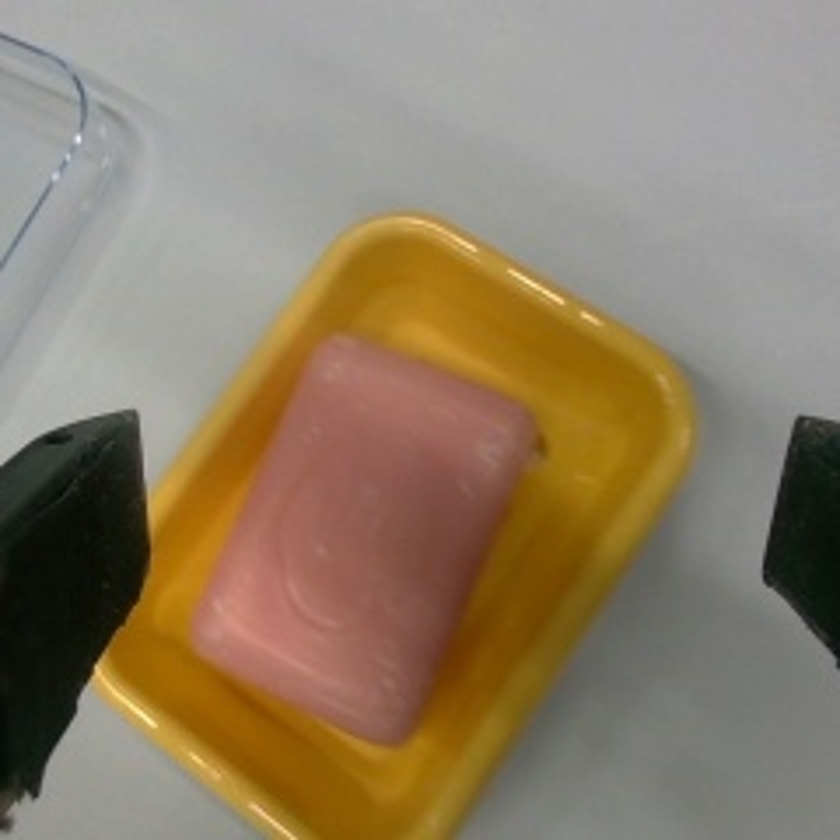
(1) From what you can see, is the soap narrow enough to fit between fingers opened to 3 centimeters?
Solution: nope
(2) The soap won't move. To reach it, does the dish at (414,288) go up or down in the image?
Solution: down
